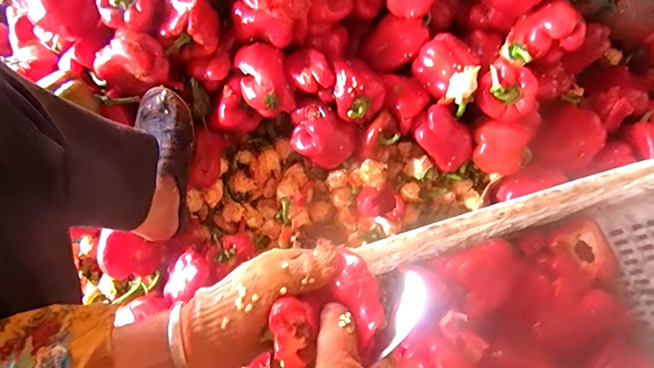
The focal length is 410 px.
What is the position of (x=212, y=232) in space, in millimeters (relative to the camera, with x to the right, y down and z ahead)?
(-206, 87, 732)

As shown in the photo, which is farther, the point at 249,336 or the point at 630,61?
the point at 630,61

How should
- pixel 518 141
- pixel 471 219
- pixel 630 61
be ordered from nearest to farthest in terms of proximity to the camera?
1. pixel 471 219
2. pixel 518 141
3. pixel 630 61

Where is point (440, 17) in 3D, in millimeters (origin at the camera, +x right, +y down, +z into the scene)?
(205, -300, 732)

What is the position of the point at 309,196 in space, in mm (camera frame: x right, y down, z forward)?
(-32, 23, 749)

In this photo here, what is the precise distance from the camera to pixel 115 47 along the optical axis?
1.954 ft

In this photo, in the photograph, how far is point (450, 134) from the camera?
26.71 inches

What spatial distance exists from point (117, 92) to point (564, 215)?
0.783m

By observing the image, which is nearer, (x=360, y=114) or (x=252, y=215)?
(x=360, y=114)

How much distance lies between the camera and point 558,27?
664mm

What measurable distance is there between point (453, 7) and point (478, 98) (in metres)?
0.181

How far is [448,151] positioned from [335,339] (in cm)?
48.1

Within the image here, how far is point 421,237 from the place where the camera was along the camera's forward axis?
0.431 metres

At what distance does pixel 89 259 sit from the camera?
0.695m

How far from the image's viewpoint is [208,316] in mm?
299

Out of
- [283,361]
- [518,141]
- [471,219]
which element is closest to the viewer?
[283,361]

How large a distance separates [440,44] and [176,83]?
43.8cm

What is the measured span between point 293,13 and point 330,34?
0.359 ft

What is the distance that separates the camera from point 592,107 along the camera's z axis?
2.499 ft

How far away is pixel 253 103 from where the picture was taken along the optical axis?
0.646m

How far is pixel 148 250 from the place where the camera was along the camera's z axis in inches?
26.54

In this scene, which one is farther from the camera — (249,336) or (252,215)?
(252,215)

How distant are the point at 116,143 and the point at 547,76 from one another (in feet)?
2.241
